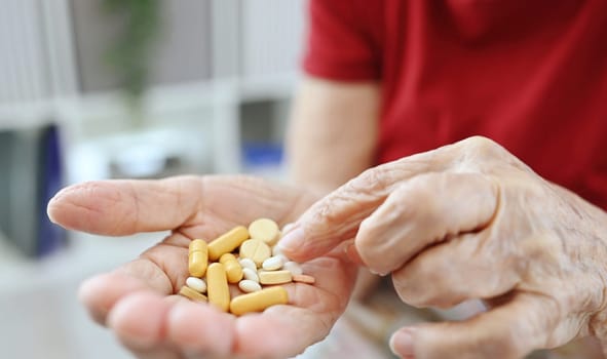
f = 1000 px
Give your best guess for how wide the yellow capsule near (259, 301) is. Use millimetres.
7 mm

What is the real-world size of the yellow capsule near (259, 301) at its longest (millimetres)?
20 mm

